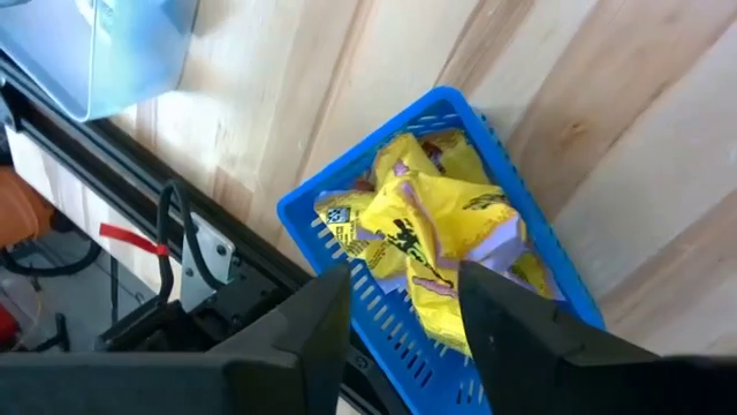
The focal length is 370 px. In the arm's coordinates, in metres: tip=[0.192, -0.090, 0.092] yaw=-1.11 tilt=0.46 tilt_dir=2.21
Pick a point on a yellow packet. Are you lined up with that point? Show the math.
Yellow packet: at (341, 205)
Where the gripper would land: (443, 222)
Error right in the picture ≈ -0.059 m
Error up in the picture ≈ -0.013 m, ignoring height (the point only appears above the landing spot because of the viewpoint)
Picture right, in the arm's axes = (cos(yaw), sin(yaw)) = (cos(-1.11), sin(-1.11)) = (0.445, -0.896)
Picture up, in the arm's axes = (-sin(yaw), cos(yaw)) = (0.896, 0.445)
Move = error right × picture right + error up × picture up = -0.059 × (0.445, -0.896) + (-0.013) × (0.896, 0.445) = (-0.038, 0.047) m
Target = tip + move = (0.192, -0.090) + (-0.038, 0.047) = (0.154, -0.043) m
Distance to move = √((-0.038)² + 0.047²) = 0.060 m
Lined up (within 0.02 m)? 0.060 ≥ 0.02, so no
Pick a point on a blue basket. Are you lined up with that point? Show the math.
Blue basket: at (431, 372)
Where the gripper would land: (443, 222)
Error right in the picture ≈ -0.007 m
Error up in the picture ≈ -0.114 m
Picture right, in the arm's axes = (cos(yaw), sin(yaw)) = (cos(-1.11), sin(-1.11)) = (0.445, -0.896)
Picture up, in the arm's axes = (-sin(yaw), cos(yaw)) = (0.896, 0.445)
Move = error right × picture right + error up × picture up = -0.007 × (0.445, -0.896) + (-0.114) × (0.896, 0.445) = (-0.105, -0.044) m
Target = tip + move = (0.192, -0.090) + (-0.105, -0.044) = (0.087, -0.134) m
Distance to move = √((-0.105)² + (-0.044)²) = 0.114 m
Lined up (within 0.02 m)? 0.114 ≥ 0.02, so no
